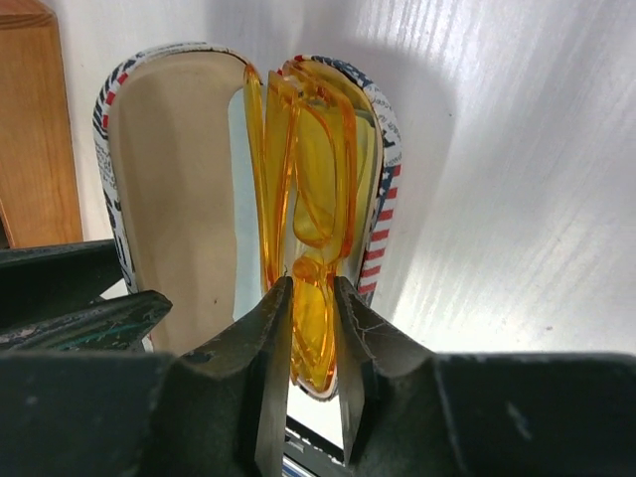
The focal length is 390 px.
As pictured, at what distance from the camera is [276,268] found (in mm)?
159

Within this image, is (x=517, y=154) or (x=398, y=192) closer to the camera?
(x=517, y=154)

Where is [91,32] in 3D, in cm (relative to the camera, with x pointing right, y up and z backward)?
(-11.1, 10.2, -18.9)

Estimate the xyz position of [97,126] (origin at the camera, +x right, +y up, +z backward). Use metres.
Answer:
(-0.061, 0.031, -0.106)

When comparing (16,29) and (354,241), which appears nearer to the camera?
(354,241)

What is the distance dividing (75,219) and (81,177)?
0.142ft

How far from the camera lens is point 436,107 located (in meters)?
0.127

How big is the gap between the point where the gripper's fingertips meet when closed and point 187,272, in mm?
55

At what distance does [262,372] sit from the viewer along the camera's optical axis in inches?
2.49

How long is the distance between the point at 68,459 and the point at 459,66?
0.128 m

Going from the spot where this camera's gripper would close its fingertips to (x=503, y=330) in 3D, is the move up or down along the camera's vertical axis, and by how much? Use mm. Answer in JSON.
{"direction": "down", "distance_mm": 20}

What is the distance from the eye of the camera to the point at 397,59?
12.5cm

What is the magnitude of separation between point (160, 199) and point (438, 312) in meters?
0.122

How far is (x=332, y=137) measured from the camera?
124mm

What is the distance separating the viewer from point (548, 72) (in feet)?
0.352

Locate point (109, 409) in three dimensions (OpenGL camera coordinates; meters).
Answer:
(-0.017, -0.014, -0.032)

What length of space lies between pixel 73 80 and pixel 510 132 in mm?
225

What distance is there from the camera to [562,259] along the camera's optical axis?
13.1 cm

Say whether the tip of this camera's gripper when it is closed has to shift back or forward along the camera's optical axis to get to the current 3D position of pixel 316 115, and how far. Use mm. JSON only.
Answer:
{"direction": "back", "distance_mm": 26}

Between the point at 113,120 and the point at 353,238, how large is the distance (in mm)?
81

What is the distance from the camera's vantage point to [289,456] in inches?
12.43

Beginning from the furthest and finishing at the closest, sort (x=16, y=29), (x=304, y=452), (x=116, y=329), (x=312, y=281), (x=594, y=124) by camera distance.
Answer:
(x=304, y=452)
(x=16, y=29)
(x=312, y=281)
(x=116, y=329)
(x=594, y=124)

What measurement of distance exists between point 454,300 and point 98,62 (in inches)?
8.23

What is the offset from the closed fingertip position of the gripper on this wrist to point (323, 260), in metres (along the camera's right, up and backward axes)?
(0.004, 0.009, 0.000)

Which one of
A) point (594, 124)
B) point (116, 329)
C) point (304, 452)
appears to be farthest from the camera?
point (304, 452)

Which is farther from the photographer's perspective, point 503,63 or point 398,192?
point 398,192

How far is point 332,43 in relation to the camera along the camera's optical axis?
0.437 ft
